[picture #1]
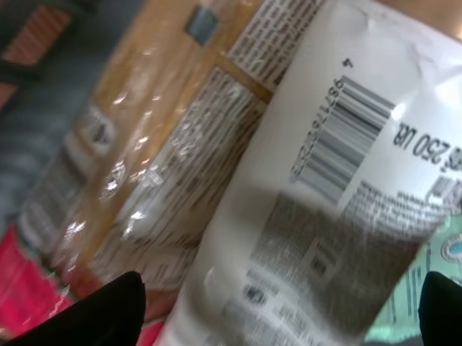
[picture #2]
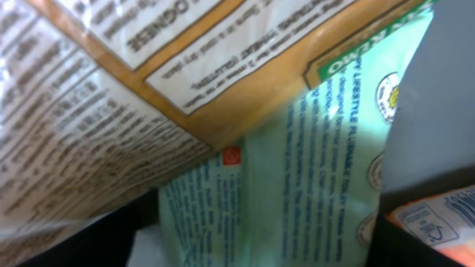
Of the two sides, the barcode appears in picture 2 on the right.
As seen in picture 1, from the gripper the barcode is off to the right.
